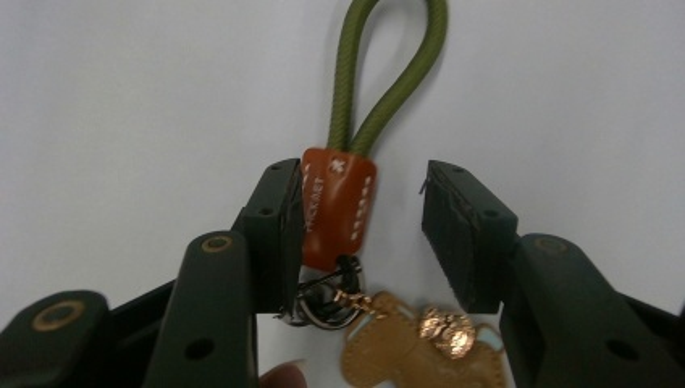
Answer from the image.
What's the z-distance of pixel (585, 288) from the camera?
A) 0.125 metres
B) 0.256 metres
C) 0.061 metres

C

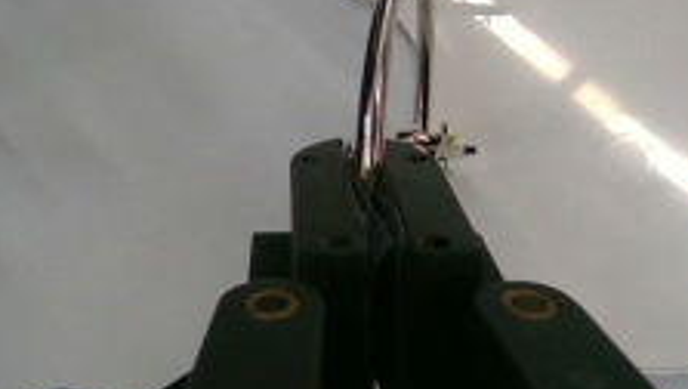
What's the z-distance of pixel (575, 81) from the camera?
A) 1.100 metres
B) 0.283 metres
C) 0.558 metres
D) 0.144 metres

B

